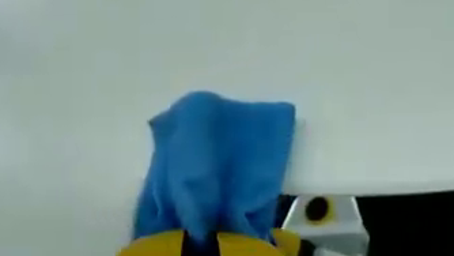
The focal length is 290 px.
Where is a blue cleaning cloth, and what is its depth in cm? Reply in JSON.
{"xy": [222, 150], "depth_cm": 11.9}
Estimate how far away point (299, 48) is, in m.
0.151
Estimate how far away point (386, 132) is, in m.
0.115
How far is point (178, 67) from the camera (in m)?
0.182
